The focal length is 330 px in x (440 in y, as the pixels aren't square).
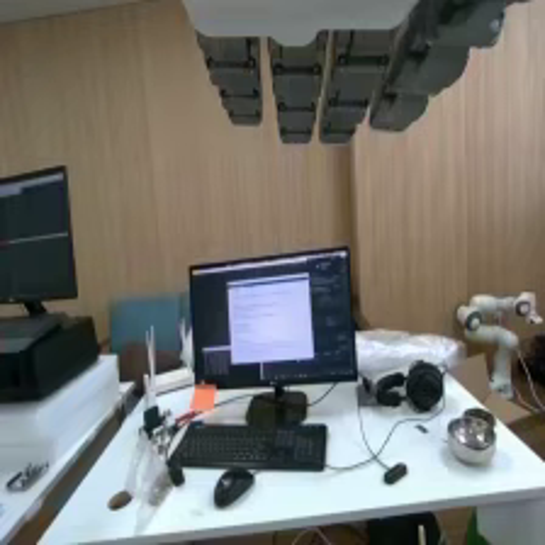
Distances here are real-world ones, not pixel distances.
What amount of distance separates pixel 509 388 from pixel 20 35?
4.498 meters

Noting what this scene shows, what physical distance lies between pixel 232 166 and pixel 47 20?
179.1cm

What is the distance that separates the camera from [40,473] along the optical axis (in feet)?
3.169

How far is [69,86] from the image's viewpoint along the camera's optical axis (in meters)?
2.790

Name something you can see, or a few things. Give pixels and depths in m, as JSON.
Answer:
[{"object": "keyboard", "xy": [249, 448], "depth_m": 0.949}, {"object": "metal bowl", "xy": [470, 436], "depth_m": 0.839}, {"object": "white worktop", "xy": [354, 492], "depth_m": 0.784}, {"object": "monitor", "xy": [271, 319], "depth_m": 1.106}]

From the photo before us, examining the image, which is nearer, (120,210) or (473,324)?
(473,324)

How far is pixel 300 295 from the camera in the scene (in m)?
1.093

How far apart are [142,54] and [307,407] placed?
265.9 centimetres

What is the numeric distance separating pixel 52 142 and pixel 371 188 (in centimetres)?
267.8

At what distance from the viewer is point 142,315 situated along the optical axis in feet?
8.790

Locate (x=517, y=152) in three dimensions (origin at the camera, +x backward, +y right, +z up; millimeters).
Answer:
(-2700, 1969, 733)

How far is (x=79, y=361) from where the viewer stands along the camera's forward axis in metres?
1.178

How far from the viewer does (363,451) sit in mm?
908

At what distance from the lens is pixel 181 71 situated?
2.752 metres

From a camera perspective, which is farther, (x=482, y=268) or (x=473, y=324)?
(x=482, y=268)

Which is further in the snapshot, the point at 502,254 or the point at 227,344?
the point at 502,254

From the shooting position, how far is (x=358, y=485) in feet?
2.623

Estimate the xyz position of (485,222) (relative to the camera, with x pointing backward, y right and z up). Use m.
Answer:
(-2.733, 1.729, 0.302)
